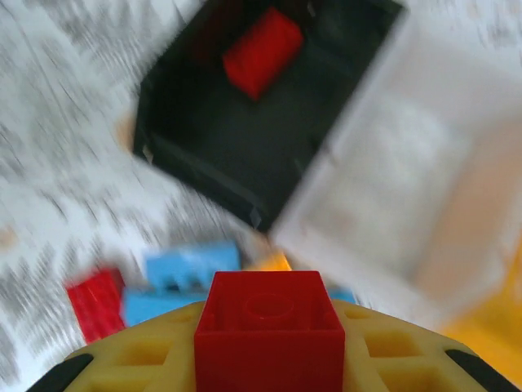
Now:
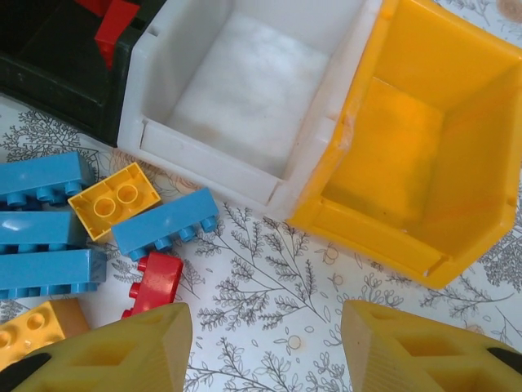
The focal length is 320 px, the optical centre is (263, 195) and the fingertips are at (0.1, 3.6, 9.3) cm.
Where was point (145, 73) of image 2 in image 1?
[313, 189]
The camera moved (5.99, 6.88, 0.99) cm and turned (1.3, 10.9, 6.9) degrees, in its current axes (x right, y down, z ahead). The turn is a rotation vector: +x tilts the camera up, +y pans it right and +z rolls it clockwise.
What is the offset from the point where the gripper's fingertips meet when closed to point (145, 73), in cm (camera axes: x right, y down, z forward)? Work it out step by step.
In image 1: (313, 189)
Lens distortion: small
Corrected for the turn = (313, 189) rotated by (-1.3, -10.9, -6.9) degrees = (251, 194)
Shift in y = 194 - 73 = 121 px
Pixels from centre = 194 - 195 = -1 px
Depth = (focal length × move down - pixels from centre × move ahead) / shift = (320 × 6.88 - (-1) × 0.99) / 121 = (2201.6 - (-0.99)) / 121 = 2202.59 / 121 = 18.2 cm
Right of the camera = (x - centre x) × depth / focal length = (145 - 263) × 18.2 / 320 = -6.7 cm
Down from the camera = (y - centre y) × depth / focal length = (73 - 195) × 18.2 / 320 = -6.9 cm
From the fingertips = (right, down, depth) - fingertips = (-6.7, -6.9, 18.2) - (0.1, 3.6, 9.3) = (-6.8, -10.5, 8.9) cm
Between the fingers? no
